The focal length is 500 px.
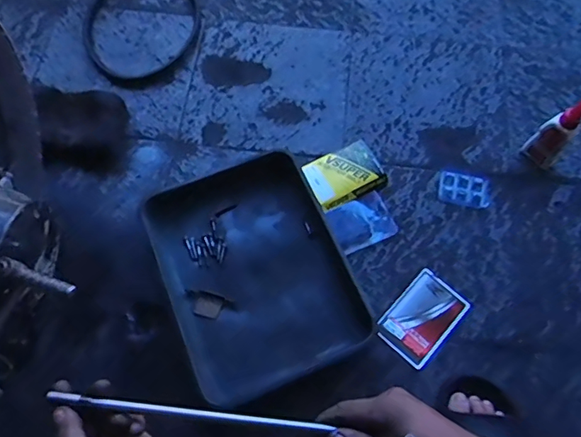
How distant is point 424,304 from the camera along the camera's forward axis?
772 millimetres

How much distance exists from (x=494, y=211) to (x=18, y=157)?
748mm

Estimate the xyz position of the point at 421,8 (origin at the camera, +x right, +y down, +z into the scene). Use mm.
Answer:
(260, -416, 995)

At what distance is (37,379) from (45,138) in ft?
1.276

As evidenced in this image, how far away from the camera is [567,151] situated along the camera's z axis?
34.51 inches

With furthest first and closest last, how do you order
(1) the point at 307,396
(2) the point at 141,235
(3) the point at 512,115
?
(3) the point at 512,115
(2) the point at 141,235
(1) the point at 307,396

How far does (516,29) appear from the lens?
979 millimetres

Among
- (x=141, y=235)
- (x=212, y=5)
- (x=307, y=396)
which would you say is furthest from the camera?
(x=212, y=5)

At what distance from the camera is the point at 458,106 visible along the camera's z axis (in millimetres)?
918

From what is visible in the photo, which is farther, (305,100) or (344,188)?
(305,100)

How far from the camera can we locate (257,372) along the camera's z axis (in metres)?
0.714

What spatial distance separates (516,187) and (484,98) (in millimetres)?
181

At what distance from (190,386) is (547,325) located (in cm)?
54.0

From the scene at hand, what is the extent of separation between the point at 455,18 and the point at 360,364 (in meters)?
0.700

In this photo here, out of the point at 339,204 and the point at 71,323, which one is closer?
the point at 71,323

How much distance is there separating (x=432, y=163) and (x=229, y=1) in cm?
52.0

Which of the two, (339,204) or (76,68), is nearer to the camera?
(339,204)

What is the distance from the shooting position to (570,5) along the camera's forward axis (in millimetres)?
1009

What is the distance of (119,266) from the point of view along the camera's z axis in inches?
31.47

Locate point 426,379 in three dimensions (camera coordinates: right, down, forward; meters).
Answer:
(0.197, 0.233, 0.726)

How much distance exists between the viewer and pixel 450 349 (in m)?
0.743

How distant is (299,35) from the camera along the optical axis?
976mm

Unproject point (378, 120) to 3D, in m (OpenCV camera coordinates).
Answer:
(0.158, -0.177, 0.904)
